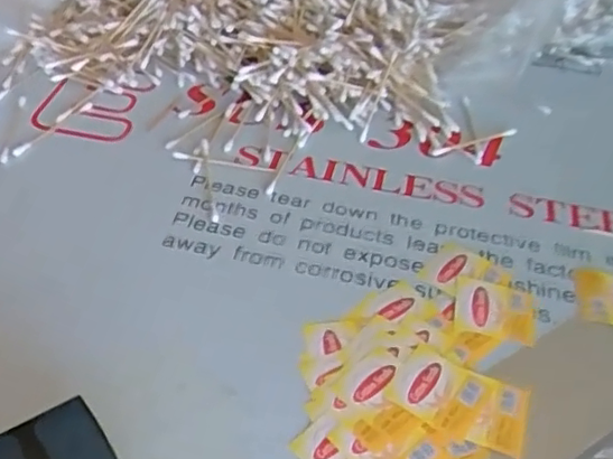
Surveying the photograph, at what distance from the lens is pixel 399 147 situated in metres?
0.489

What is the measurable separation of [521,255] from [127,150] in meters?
0.261

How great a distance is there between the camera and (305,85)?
482 millimetres

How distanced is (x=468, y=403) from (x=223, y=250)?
6.32 inches

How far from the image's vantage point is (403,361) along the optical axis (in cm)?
35.4

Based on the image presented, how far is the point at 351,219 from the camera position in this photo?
0.427 m

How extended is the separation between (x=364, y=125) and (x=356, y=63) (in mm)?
45

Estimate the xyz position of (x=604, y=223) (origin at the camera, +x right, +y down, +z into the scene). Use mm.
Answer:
(190, -4, 445)

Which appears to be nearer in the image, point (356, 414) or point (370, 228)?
point (356, 414)

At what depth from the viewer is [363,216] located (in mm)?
429

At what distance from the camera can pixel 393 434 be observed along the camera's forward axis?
32.2 cm

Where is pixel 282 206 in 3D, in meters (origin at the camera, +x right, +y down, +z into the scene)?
(-0.015, -0.014, 0.432)

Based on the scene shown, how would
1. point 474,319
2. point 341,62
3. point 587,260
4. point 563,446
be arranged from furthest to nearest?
point 341,62 → point 587,260 → point 474,319 → point 563,446

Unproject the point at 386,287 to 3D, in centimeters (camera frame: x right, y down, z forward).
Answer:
(4.5, 3.3, 39.1)

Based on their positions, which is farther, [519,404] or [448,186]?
[448,186]

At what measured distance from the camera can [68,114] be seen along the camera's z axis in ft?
1.559

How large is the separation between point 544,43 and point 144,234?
1.239ft

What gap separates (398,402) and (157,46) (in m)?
0.335

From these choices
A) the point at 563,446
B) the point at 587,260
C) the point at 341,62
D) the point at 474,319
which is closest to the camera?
the point at 563,446

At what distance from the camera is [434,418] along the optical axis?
0.330m

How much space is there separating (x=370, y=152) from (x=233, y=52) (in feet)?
0.423

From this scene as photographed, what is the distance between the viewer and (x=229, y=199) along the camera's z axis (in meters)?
0.432

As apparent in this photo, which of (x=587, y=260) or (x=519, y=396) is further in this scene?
(x=587, y=260)
